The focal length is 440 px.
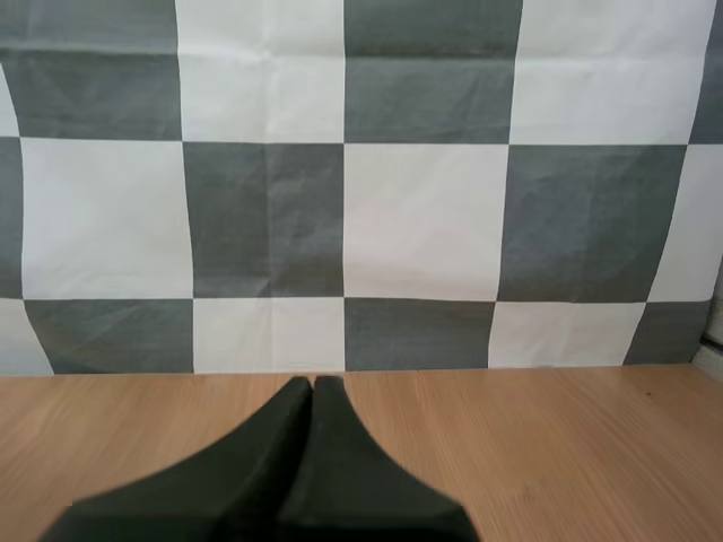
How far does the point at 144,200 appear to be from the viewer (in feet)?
1.41

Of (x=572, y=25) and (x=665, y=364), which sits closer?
(x=572, y=25)

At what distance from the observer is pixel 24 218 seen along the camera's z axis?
0.42 meters

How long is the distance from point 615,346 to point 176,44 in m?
0.54

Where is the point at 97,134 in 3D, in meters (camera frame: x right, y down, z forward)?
(-0.255, -0.135, 0.414)

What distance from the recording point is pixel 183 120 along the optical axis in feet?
1.36

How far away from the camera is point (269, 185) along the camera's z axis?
43.2cm

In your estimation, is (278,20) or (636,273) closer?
(278,20)

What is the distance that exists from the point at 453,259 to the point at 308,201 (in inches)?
6.14

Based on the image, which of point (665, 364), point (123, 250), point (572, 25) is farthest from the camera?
point (665, 364)

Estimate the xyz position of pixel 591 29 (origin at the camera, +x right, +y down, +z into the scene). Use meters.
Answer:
(0.200, -0.216, 0.381)

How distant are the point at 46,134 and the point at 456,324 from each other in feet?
1.46

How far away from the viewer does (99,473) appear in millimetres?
324

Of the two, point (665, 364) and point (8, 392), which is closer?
point (8, 392)

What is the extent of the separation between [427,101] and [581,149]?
151 millimetres

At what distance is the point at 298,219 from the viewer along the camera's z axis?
439 mm

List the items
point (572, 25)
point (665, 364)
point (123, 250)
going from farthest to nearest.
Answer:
point (665, 364), point (123, 250), point (572, 25)

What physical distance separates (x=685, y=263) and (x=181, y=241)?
510 mm

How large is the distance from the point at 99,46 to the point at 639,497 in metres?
0.59

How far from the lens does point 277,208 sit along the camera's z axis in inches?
17.19

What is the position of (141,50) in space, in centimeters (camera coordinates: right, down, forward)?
(-20.5, -20.8, 40.0)

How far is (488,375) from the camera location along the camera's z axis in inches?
18.36

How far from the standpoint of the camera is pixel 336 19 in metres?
0.40
